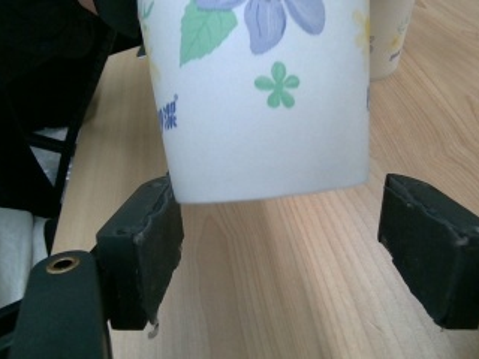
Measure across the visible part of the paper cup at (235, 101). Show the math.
Physical span ≈ 5.2 cm
Edge pixels: (156, 101), (367, 101)
Span in the image = 367 − 156 = 211 px
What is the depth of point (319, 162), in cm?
7.3
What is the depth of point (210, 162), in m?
0.074
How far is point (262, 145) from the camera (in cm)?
7.1
